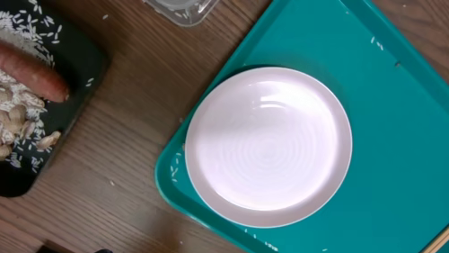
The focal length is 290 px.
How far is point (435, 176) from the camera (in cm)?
38.3
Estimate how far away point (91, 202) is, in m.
0.340
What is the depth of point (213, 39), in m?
0.297
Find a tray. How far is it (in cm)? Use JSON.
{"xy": [431, 158], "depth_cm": 37.3}
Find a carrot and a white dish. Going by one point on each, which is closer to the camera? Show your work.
Carrot: pixel (26, 68), depth ≈ 25.8 cm
White dish: pixel (269, 140), depth ≈ 33.7 cm
Compare the depths: 25.8 < 33.7
Answer: carrot
